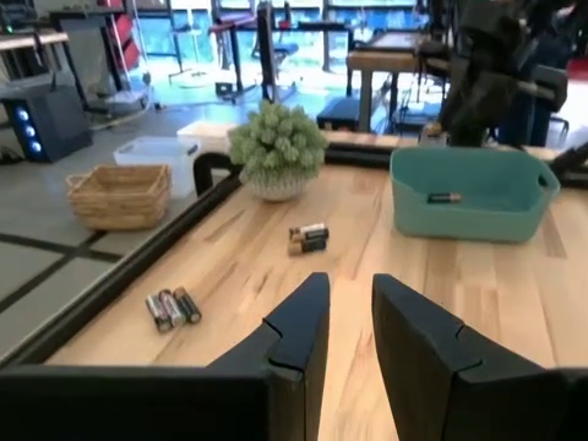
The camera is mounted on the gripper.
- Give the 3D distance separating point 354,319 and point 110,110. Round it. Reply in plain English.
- The Euclidean distance from point 354,319 to point 110,110 measures 436 centimeters.
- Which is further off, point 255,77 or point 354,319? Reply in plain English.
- Comparing how far point 255,77 and point 354,319 are from the camera, the farther is point 255,77.
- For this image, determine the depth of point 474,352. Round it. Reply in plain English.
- Point 474,352 is at a depth of 6 centimeters.
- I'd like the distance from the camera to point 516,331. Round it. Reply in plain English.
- The estimated depth of point 516,331 from the camera is 37 centimeters.
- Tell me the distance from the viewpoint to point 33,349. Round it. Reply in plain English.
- In camera coordinates, point 33,349 has a depth of 38 centimeters.
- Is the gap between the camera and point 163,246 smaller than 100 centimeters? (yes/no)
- Yes.
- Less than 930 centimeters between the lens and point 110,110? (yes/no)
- Yes.
